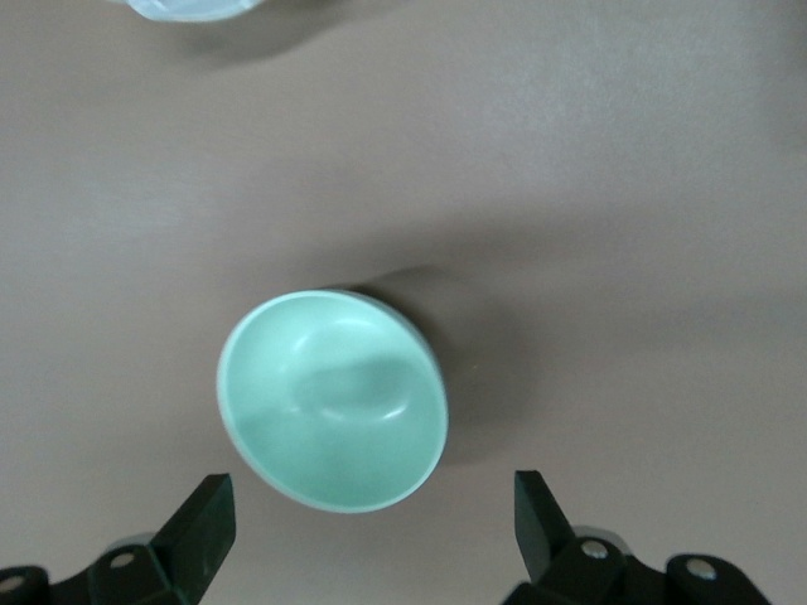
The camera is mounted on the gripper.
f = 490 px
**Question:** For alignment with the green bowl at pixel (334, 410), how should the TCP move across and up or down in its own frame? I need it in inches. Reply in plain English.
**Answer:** In the tool frame, pointing the fingers straight at the green bowl at pixel (334, 410) calls for a shift of 1.4 in to the left and 1.1 in down.

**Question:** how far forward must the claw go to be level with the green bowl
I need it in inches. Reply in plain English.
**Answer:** Along the gripper's pointing direction, the green bowl lies ahead of the fingertips by 6.1 in.

